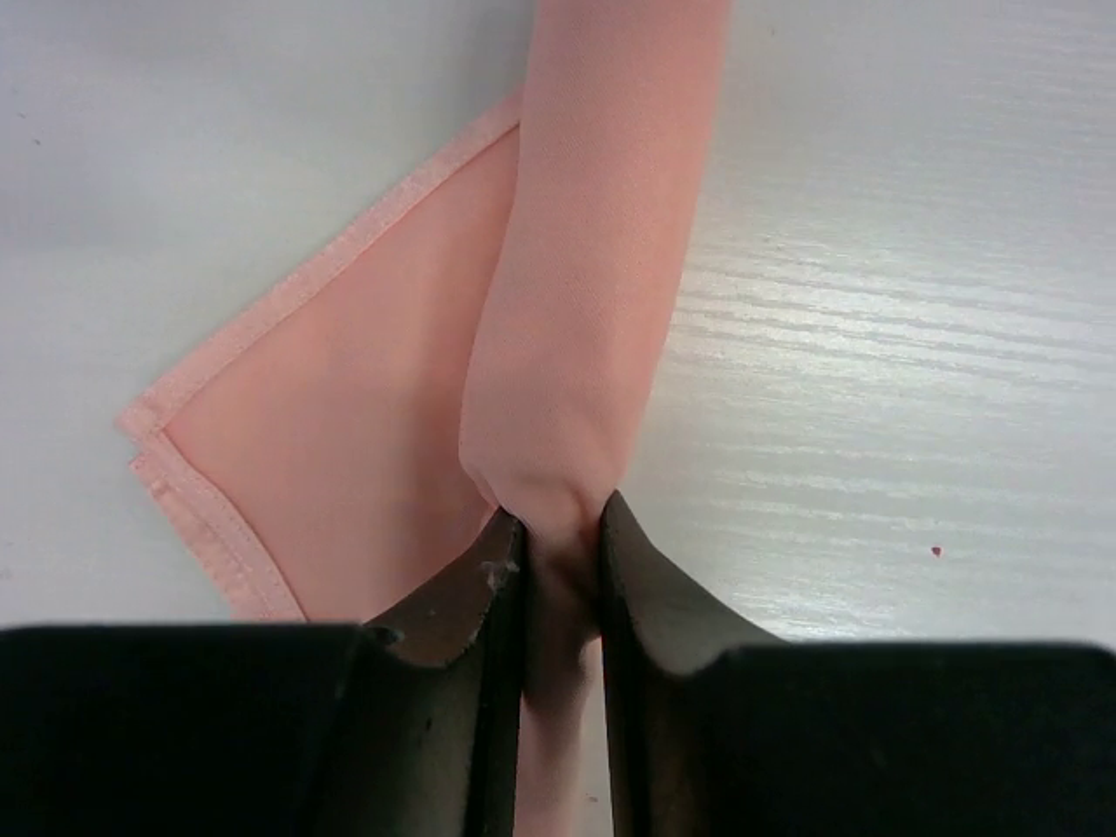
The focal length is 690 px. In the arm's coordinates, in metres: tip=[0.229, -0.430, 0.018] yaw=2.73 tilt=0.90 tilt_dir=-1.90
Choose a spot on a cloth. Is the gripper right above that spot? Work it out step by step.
Cloth: pixel (450, 367)
Where the gripper would land: (560, 507)
Offset right in the picture ≈ -0.027 m
Offset up in the picture ≈ 0.031 m
Picture right, in the arm's axes = (cos(yaw), sin(yaw)) = (cos(2.73), sin(2.73)) = (-0.916, 0.400)
Picture up, in the arm's axes = (-sin(yaw), cos(yaw)) = (-0.400, -0.916)
Move = offset right × picture right + offset up × picture up = -0.027 × (-0.916, 0.400) + 0.031 × (-0.400, -0.916) = (0.012, -0.039) m
New position = tip + move = (0.229, -0.430) + (0.012, -0.039) = (0.241, -0.469) m
Distance to move = √(0.012² + (-0.039)²) = 0.041 m
Lined up (within 0.02 m)? 0.041 ≥ 0.02, so no
